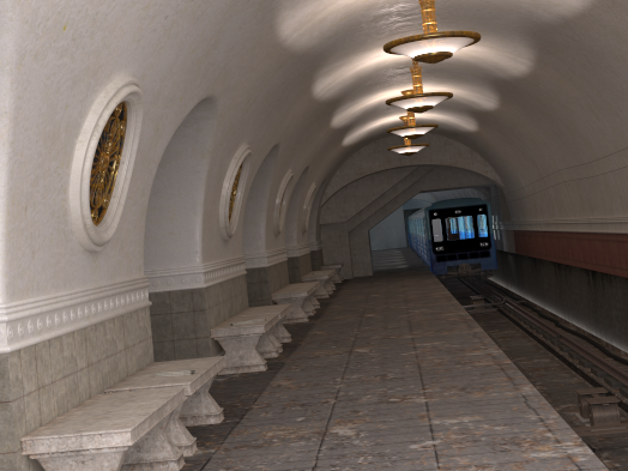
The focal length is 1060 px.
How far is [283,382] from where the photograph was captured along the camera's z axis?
10655mm

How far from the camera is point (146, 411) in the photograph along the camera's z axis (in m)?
6.27

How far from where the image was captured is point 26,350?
19.7ft

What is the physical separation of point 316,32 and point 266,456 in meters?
6.05

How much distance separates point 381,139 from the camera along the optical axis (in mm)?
30050

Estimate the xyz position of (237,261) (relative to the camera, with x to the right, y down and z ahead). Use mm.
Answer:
(-1019, 348, 14271)

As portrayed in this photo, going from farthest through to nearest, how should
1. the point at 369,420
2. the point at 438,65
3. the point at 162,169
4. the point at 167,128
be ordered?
the point at 438,65 > the point at 162,169 > the point at 167,128 > the point at 369,420

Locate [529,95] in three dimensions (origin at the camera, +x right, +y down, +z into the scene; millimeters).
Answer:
(3547, -2313, 17431)

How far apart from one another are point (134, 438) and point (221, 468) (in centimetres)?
127

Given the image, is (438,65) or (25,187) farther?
(438,65)

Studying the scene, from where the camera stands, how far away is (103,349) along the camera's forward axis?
753 cm

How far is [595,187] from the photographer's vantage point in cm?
1761

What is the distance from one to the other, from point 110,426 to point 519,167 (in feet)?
66.3

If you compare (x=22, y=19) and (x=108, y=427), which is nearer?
(x=22, y=19)

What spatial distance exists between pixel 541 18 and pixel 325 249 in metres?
19.8

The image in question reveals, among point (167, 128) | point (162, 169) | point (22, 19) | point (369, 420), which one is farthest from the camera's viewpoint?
point (162, 169)

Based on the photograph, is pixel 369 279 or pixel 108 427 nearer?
pixel 108 427

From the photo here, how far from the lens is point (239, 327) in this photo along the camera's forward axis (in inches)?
462

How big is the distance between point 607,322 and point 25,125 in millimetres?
14850

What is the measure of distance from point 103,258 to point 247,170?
20.2 ft

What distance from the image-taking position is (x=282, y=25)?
1051 centimetres

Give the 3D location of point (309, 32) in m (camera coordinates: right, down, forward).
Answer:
(-0.05, -2.25, 11.68)

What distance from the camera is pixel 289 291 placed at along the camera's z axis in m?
18.1
